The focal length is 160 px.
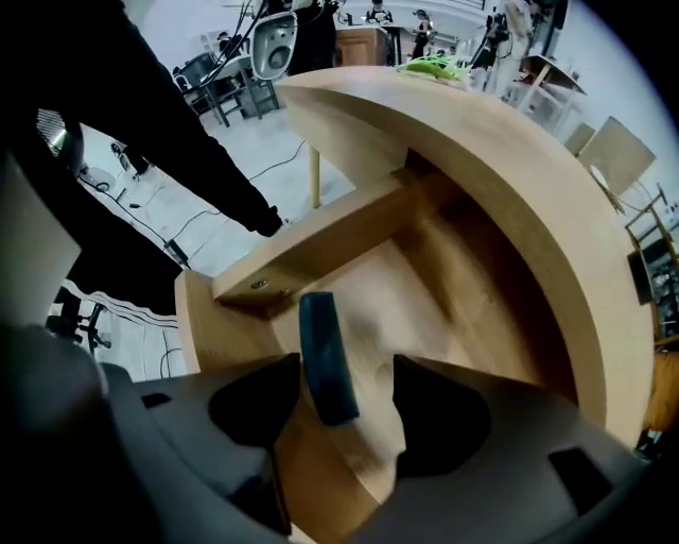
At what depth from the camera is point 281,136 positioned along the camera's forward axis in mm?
742

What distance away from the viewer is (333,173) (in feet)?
2.16

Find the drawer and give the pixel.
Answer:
[447, 282]

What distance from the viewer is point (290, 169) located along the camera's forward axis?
2.208 feet

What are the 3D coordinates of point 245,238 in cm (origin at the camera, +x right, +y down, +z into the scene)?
(-42.8, -16.1, 62.8)

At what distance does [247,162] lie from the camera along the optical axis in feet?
2.32

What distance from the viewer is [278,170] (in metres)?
0.68

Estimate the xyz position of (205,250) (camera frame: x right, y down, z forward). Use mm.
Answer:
(-670, -122, 631)

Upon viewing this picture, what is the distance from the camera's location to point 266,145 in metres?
0.73

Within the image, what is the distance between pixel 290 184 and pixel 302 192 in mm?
88

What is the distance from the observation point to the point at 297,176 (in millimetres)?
660

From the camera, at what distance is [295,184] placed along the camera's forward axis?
65.1 centimetres
